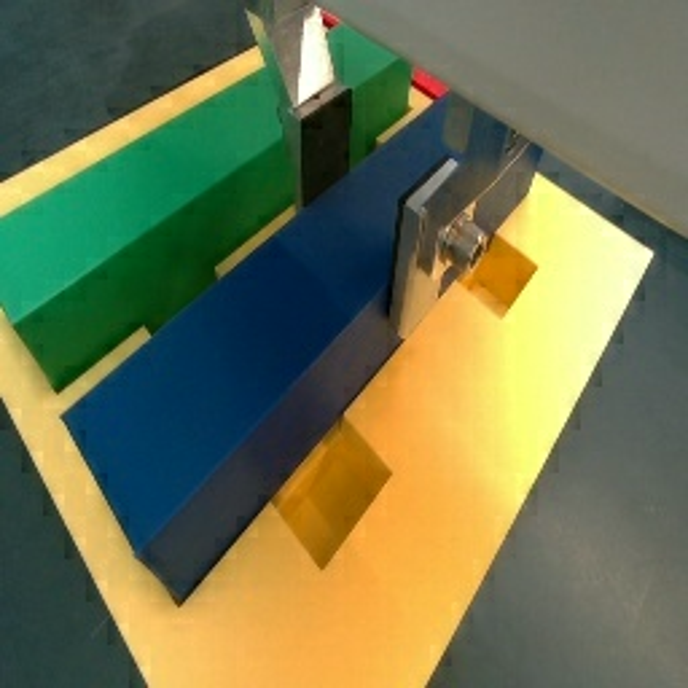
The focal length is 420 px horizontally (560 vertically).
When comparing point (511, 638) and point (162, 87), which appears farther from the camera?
point (162, 87)

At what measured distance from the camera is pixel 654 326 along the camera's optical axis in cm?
24.4

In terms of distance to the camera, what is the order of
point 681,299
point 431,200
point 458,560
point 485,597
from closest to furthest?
point 431,200
point 458,560
point 485,597
point 681,299

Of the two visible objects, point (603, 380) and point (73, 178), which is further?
point (603, 380)

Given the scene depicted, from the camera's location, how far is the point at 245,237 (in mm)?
180

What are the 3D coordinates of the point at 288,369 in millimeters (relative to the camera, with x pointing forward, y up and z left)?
(108, -4, 12)

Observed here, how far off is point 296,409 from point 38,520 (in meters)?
0.137

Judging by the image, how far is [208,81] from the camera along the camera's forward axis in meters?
0.234

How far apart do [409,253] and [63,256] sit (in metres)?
0.110

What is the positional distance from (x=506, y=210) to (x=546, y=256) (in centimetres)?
2.3

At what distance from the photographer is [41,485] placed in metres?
0.181

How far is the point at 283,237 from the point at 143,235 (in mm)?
50

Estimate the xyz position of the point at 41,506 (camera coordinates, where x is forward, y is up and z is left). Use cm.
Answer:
(17.8, -5.1, 12.6)

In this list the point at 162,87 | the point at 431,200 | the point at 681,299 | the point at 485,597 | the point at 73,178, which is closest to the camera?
the point at 431,200

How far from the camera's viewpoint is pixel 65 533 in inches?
6.82

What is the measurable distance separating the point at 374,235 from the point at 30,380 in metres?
0.124

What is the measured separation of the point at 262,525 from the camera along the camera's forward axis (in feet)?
0.415

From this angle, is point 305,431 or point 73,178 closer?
point 305,431

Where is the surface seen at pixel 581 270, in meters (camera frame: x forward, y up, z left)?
(0.184, 0.025, -0.108)

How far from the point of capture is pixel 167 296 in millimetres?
162

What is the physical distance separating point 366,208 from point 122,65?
248 millimetres

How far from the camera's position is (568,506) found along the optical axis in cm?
19.1

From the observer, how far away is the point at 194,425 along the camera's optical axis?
3.90 inches
